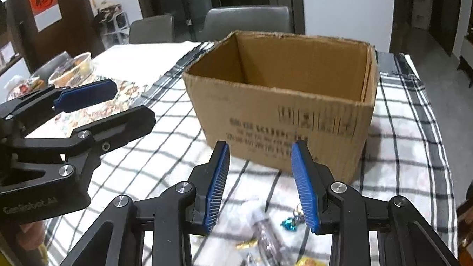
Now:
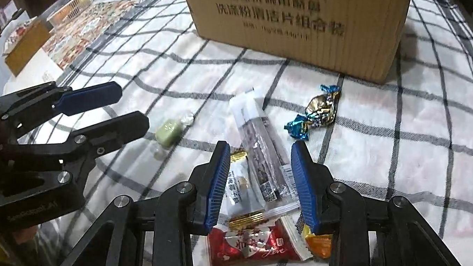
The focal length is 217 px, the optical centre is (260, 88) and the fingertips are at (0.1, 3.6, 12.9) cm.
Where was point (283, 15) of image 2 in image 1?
[277, 149]
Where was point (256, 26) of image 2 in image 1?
[257, 151]
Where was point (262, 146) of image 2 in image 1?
[267, 235]
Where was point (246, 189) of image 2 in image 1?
[259, 262]
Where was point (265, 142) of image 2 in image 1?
[269, 233]
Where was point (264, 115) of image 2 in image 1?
[267, 217]
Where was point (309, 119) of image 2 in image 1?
[296, 217]
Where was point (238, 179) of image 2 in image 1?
[254, 257]
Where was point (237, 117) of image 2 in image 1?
[249, 220]
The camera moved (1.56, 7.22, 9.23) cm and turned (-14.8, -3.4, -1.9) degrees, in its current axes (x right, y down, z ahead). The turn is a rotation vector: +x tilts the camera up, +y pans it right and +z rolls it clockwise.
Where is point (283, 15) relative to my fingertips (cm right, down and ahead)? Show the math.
Match in image 1: (277, 149)
Lens distortion: too large to triangulate
Depth by eye ≈ 18.4 cm
Right of the camera ≈ 2.1 cm
Down from the camera ≈ -6.5 cm
From the fingertips = (right, down, depth) - fingertips = (2.1, -6.5, 18.4) - (0.1, 3.6, 12.9) = (2.0, -10.1, 5.5) cm
Is that point where the fingertips would close? no
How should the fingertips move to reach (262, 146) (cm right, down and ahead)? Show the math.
Match in image 1: (267, 235)
Lens distortion: too large to triangulate
Depth by eye ≈ 15.3 cm
Right of the camera = (x - centre x) * depth / focal length = (262 - 260) * 15.3 / 217 = 0.1 cm
Down from the camera = (y - centre y) * depth / focal length = (146 - 88) * 15.3 / 217 = 4.1 cm
From the fingertips = (right, down, depth) - fingertips = (0.1, 4.1, 15.3) - (0.1, 3.6, 12.9) = (0.0, 0.5, 2.4) cm
Is that point where the fingertips would close? no
